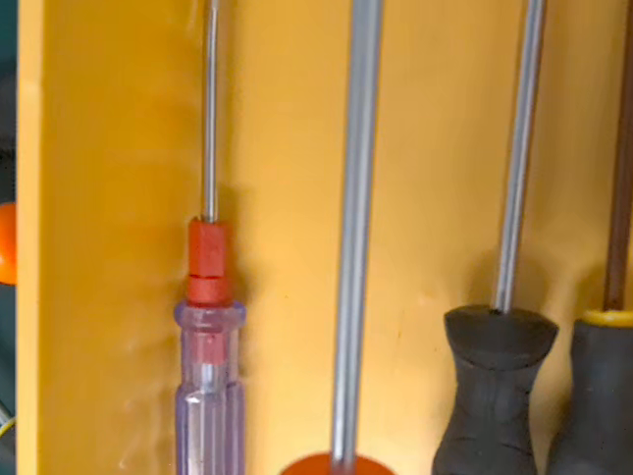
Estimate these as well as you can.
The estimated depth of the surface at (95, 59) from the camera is 15.8 centimeters.
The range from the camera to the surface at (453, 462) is 16.6 centimeters.
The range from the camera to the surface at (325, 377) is 19.7 centimeters.
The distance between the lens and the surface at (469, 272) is 18.8 centimeters.
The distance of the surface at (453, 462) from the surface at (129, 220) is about 10.3 centimeters.
